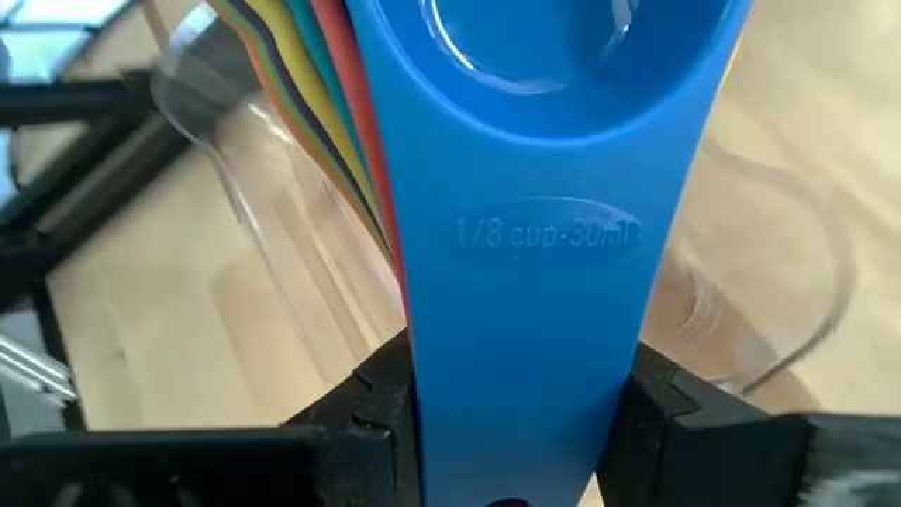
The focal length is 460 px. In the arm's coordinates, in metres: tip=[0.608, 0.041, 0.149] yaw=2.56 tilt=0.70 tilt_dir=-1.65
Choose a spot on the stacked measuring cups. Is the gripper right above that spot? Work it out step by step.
Stacked measuring cups: pixel (542, 210)
Spot straight below the gripper: (503, 332)
Error right in the image: about 0.020 m
Error up in the image: about 0.012 m
Image right, in the arm's axes = (cos(yaw), sin(yaw)) = (cos(2.56), sin(2.56)) = (-0.836, 0.549)
Image up, in the arm's axes = (-sin(yaw), cos(yaw)) = (-0.549, -0.836)
Move = error right * image right + error up * image up = 0.020 * (-0.836, 0.549) + 0.012 * (-0.549, -0.836) = (-0.023, 0.001) m
Target = tip + move = (0.608, 0.041) + (-0.023, 0.001) = (0.585, 0.042) m
Length of the move = sqrt((-0.023)^2 + 0.001^2) = 0.023 m
Lined up (within 0.02 m)? 0.023 >= 0.02, so no
